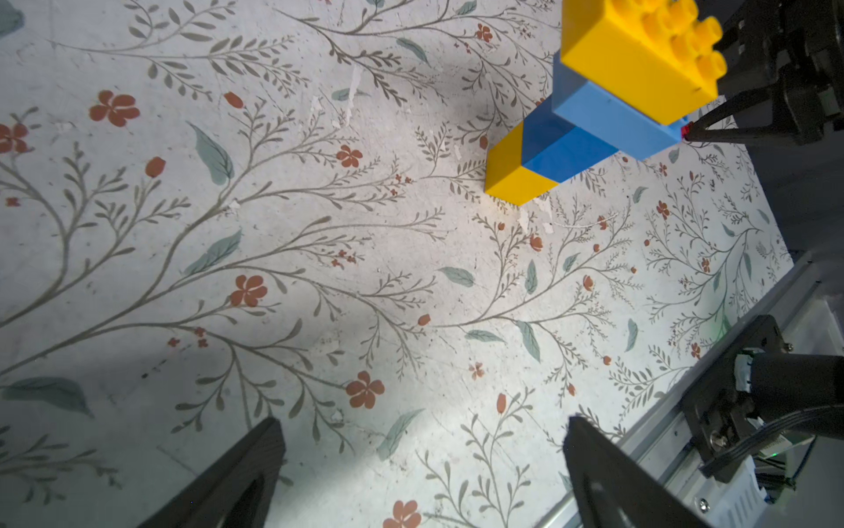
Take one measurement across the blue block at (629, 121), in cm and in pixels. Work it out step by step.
Real size ≈ 6.6 cm
Edges: (553, 83), (674, 144)
Size in pixels = √((674 − 553)² + (144 − 83)²) = 136 px
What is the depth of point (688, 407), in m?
0.252
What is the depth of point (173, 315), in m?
0.129
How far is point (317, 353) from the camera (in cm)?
14.9
